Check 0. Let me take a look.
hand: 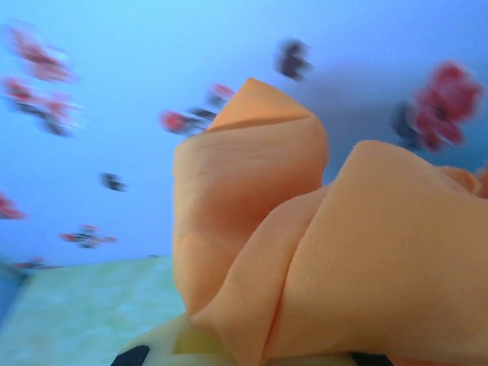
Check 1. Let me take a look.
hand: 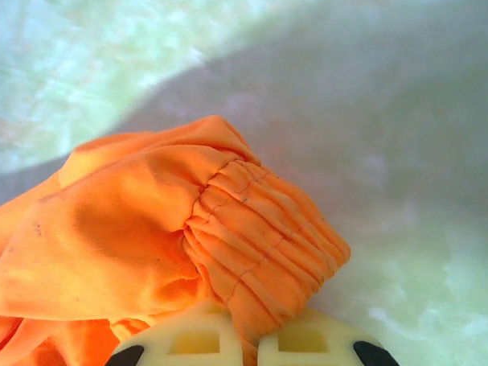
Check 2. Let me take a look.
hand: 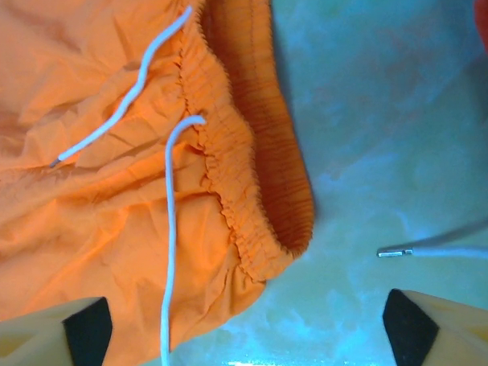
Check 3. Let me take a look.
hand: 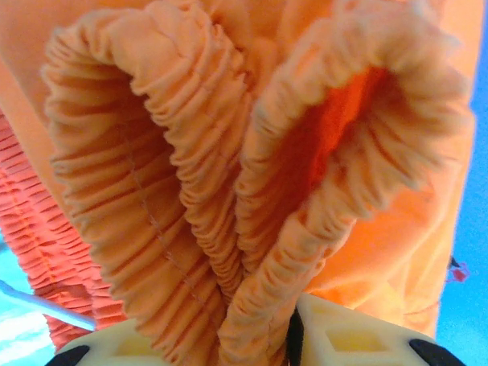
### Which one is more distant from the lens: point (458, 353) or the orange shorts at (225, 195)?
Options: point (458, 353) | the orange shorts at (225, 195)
point (458, 353)

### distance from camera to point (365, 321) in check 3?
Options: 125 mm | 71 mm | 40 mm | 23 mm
71 mm

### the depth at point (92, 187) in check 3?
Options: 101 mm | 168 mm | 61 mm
61 mm

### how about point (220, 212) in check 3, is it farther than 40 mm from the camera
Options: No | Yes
Yes

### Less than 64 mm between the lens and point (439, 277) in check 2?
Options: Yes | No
No

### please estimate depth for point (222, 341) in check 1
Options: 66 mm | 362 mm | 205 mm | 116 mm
66 mm

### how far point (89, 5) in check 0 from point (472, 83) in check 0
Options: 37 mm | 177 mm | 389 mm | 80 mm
389 mm

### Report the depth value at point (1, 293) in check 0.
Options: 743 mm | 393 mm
743 mm

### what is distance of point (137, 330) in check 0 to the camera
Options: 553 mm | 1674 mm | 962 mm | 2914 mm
553 mm

